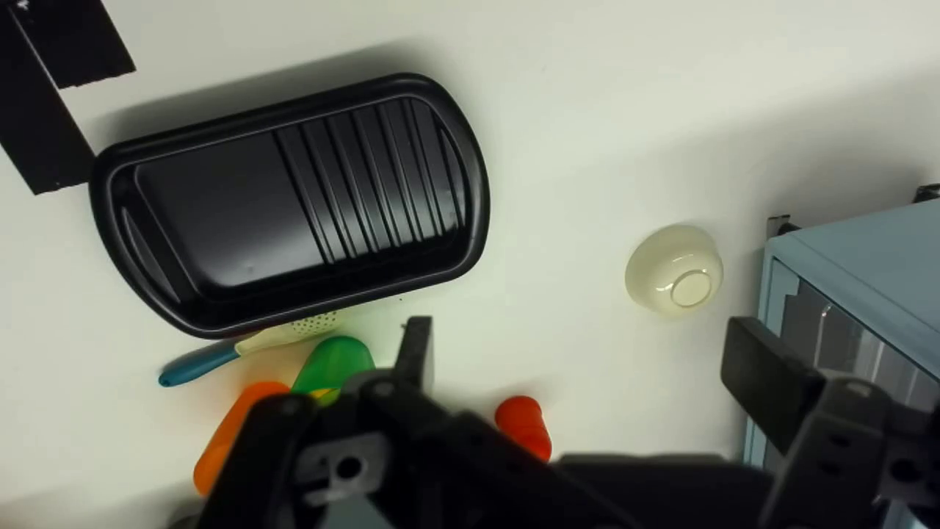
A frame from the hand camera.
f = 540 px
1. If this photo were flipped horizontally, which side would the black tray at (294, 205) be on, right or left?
right
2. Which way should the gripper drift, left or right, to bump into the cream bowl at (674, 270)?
right
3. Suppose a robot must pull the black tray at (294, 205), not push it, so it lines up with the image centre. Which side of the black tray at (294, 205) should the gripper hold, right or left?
right
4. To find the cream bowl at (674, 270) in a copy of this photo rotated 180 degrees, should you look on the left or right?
left
